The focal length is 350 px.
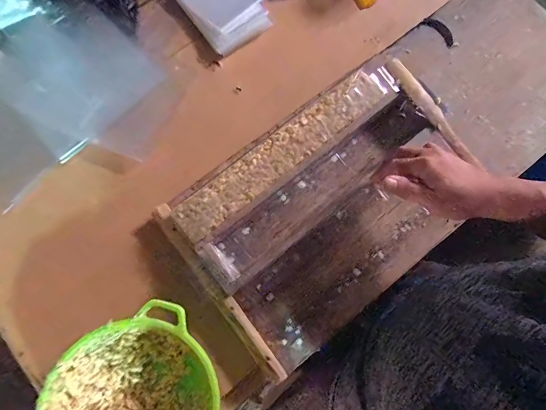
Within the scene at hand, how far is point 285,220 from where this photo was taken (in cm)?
53.9

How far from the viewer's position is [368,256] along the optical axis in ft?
1.718

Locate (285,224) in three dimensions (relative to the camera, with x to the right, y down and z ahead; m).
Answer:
(0.021, 0.030, 0.537)

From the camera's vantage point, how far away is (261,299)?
1.707 ft

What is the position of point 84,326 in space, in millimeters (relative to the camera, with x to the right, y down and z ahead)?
(-287, 186, 562)

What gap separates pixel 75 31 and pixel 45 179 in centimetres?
27.0

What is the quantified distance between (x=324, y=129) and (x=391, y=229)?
0.609ft

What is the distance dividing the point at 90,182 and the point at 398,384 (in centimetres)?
54.4

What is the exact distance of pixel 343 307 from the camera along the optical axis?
506 millimetres

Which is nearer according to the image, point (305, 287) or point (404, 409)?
point (404, 409)

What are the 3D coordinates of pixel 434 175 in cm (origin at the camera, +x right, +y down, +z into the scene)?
(19.2, -3.5, 40.2)

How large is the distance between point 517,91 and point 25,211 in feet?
2.627

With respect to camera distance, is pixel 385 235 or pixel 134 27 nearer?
pixel 385 235

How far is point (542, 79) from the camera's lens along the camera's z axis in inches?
21.64

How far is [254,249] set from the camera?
0.538 m

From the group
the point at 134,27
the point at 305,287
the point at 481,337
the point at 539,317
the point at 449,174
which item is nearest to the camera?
the point at 539,317

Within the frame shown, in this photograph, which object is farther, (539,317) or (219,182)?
(219,182)

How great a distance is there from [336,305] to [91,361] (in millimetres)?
337

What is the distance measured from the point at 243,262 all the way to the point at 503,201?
1.161ft

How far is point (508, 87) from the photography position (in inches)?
21.95

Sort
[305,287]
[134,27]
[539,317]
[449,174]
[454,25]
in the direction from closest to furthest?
[539,317]
[449,174]
[305,287]
[454,25]
[134,27]

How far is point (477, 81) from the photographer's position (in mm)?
564

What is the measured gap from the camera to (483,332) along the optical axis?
10.56 inches
